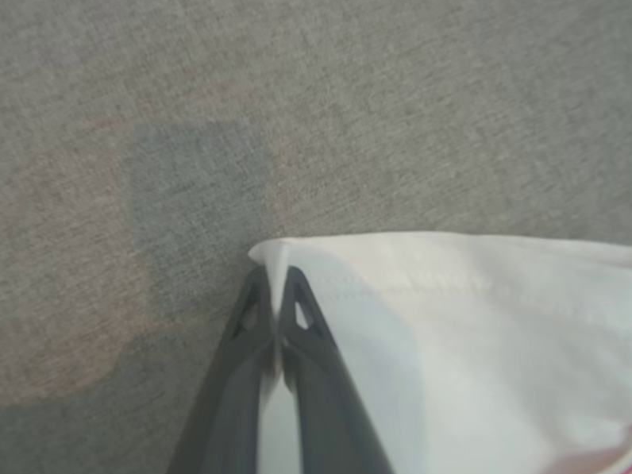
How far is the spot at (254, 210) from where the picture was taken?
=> About 105 mm.
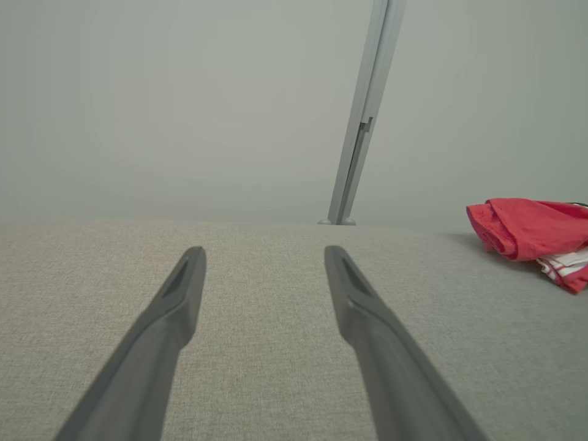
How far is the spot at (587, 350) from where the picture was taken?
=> About 292 mm.
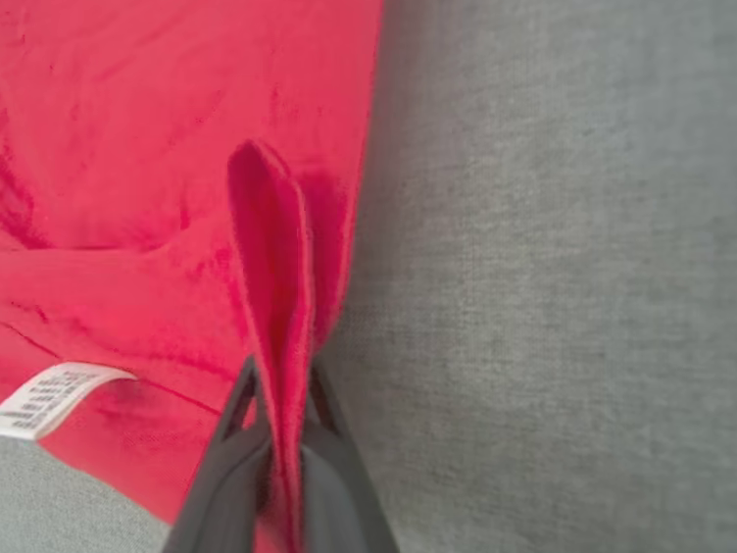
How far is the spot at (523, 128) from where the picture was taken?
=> About 98 mm.
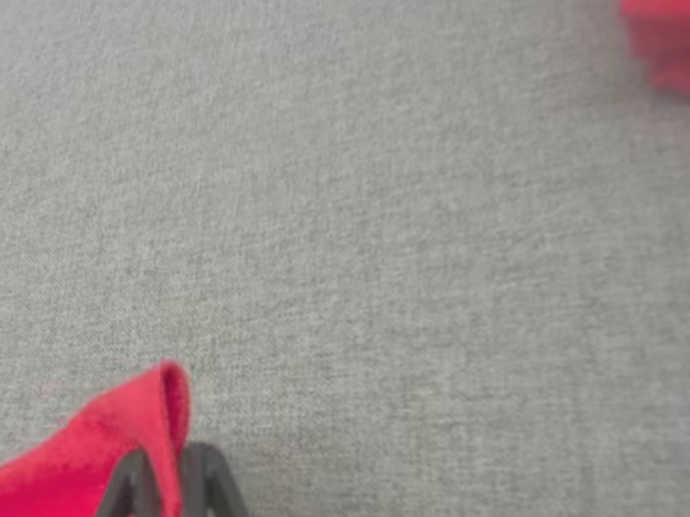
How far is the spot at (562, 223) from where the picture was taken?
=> About 150 mm.
